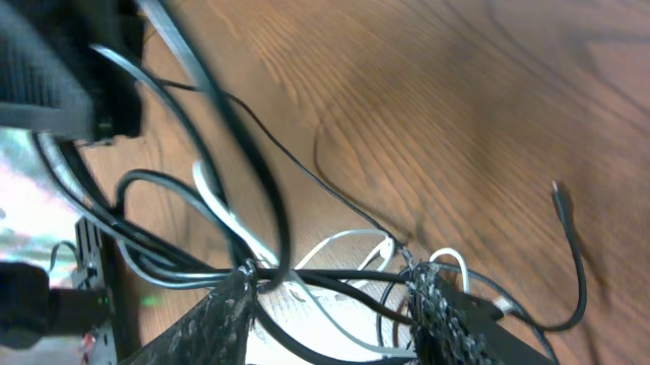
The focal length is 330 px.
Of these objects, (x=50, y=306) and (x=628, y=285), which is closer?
(x=628, y=285)

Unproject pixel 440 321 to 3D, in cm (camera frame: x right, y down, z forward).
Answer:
(2.4, 2.9, 6.8)

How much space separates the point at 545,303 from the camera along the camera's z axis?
256 millimetres

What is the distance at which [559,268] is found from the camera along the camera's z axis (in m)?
0.260

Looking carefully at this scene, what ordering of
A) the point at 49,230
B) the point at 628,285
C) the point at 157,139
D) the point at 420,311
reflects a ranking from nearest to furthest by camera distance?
the point at 420,311 < the point at 628,285 < the point at 157,139 < the point at 49,230

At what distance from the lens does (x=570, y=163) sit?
0.282m

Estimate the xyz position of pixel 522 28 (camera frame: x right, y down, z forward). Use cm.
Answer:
(21.2, -16.1, 34.5)

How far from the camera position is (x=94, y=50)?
109mm

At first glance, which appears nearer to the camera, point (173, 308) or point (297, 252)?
point (297, 252)

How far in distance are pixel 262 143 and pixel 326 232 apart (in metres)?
0.173

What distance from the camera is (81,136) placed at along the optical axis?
0.100 metres

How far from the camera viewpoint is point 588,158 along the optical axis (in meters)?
0.277

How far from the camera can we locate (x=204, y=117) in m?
0.556

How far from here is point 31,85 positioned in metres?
0.101

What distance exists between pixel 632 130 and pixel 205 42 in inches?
25.74

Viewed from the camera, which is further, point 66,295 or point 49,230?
point 49,230

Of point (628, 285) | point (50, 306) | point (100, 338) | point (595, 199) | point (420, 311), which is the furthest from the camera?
point (100, 338)

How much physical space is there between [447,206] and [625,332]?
15.1 cm

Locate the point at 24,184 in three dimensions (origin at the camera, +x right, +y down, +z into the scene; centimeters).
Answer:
(-79.2, 0.8, 87.0)

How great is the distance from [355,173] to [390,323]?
0.161 m

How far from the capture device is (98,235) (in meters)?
0.545

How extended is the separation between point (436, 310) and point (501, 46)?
369 mm

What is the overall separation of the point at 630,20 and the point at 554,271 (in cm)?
24.2
